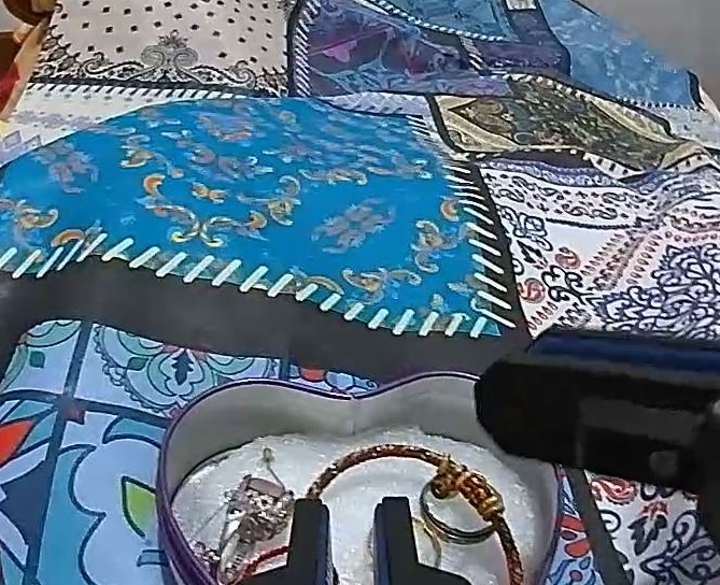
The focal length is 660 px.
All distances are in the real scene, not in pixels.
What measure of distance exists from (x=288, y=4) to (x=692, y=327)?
49.1 cm

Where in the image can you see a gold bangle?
[410,459]

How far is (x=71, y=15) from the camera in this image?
504mm

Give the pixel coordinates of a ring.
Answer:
(448, 522)

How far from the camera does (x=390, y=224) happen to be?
0.295m

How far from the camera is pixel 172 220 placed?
0.243 m

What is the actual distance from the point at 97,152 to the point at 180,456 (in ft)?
0.538

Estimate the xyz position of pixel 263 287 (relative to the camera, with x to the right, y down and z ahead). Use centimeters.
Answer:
(-3.5, -0.2, 23.6)

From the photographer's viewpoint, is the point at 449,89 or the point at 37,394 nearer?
the point at 37,394

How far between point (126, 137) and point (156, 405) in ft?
0.468

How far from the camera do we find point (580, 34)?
2.510 feet

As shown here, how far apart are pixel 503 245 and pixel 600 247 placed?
0.203 ft

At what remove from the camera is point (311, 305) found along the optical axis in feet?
0.782

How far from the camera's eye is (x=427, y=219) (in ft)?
0.984

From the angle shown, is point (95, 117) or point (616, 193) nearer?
point (616, 193)

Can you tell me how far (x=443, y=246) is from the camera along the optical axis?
0.289 m

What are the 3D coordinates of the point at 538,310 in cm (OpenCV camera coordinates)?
(7.6, 0.7, 27.6)

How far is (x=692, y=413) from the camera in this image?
85mm

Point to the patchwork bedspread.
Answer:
(238,198)

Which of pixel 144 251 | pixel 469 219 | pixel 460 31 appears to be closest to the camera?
pixel 144 251

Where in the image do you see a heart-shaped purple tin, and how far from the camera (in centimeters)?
(184, 522), 14.3 centimeters
